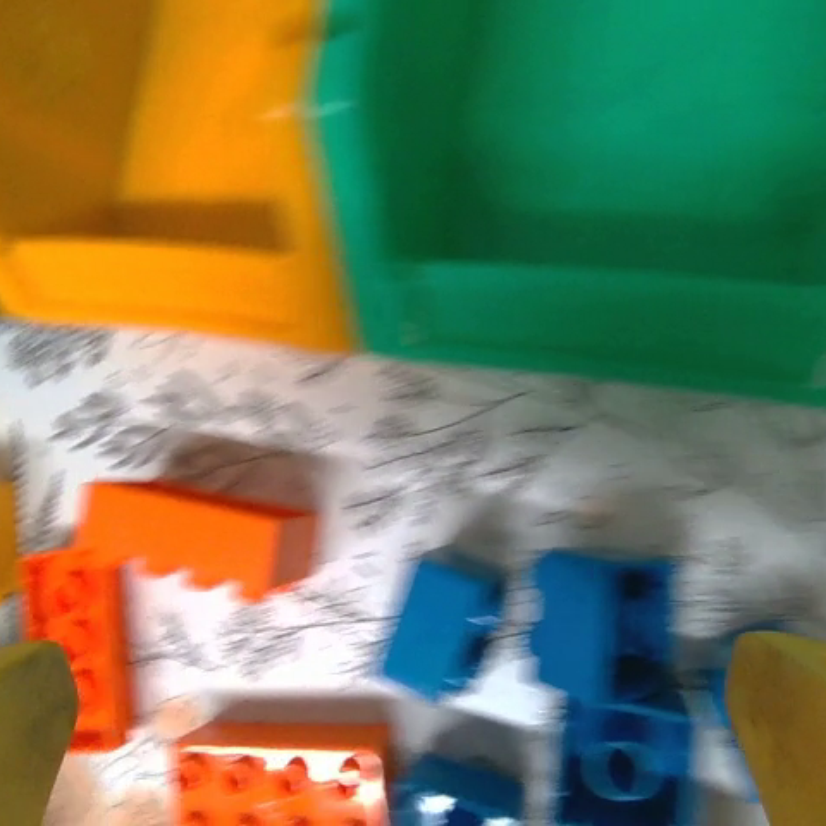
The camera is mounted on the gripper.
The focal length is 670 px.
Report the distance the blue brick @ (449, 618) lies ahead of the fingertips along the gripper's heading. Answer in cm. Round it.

5 centimetres.

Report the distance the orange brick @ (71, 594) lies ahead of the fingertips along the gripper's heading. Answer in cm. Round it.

11 centimetres.

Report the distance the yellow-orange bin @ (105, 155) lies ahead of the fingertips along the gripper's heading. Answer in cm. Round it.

17 centimetres.

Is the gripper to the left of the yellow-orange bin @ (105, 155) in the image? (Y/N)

N.

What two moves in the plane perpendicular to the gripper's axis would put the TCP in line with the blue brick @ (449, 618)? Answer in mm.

Right by 13 millimetres and down by 41 millimetres.

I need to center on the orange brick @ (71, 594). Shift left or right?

Left.

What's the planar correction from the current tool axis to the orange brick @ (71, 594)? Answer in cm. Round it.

Left by 11 centimetres and down by 8 centimetres.

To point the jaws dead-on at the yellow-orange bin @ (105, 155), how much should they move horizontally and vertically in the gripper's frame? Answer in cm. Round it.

Left by 10 centimetres and up by 5 centimetres.

